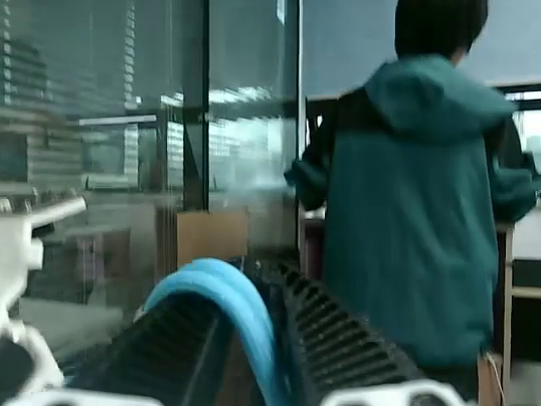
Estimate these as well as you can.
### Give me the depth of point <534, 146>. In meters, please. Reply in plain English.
The distance between the lens and point <534, 146> is 2.033 m.

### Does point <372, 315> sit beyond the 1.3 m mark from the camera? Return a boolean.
False

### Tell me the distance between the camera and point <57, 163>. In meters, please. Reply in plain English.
From the lens, point <57, 163> is about 1.046 m away.

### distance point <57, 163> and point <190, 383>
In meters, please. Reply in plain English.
distance from point <57, 163> to point <190, 383> is roughly 1.074 m

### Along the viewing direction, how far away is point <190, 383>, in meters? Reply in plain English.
Point <190, 383> appears at a camera distance of 0.086 m.

